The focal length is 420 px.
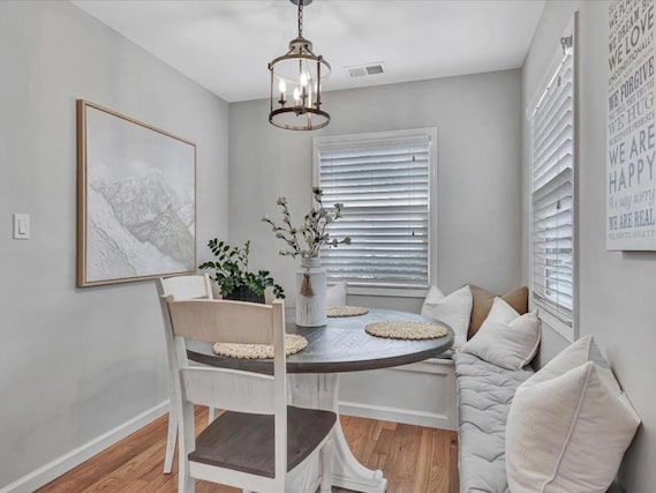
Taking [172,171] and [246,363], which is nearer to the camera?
[246,363]

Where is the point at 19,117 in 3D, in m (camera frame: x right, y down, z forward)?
(-1.46, -0.61, 1.95)

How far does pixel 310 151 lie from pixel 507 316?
203cm

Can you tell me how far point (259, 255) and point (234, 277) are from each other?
2.19ft

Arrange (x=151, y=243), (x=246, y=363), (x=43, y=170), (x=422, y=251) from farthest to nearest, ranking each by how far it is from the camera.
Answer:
(x=422, y=251)
(x=151, y=243)
(x=43, y=170)
(x=246, y=363)

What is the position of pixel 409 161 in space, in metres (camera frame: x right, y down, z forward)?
(0.65, -0.68, 3.32)

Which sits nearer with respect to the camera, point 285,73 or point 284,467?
point 284,467

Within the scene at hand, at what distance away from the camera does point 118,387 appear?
2541 mm

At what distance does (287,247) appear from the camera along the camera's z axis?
12.0 feet

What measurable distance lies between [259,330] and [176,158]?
2.27 m

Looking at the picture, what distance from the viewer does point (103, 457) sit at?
2313mm

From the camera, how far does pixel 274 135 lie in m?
3.68

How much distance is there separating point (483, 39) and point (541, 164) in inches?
35.9

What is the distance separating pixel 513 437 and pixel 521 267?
2.09 metres

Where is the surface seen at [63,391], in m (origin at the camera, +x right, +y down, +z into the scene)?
(-1.39, 0.76, 2.17)

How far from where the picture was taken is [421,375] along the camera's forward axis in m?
2.70

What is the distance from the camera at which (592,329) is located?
152 cm

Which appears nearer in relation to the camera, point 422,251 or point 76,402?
point 76,402

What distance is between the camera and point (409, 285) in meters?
3.30

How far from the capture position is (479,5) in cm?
230

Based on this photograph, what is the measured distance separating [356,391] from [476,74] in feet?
8.14

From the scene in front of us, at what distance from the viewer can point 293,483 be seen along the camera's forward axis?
6.01 ft

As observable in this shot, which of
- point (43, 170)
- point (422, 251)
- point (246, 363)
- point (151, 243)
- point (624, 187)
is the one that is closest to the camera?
point (624, 187)
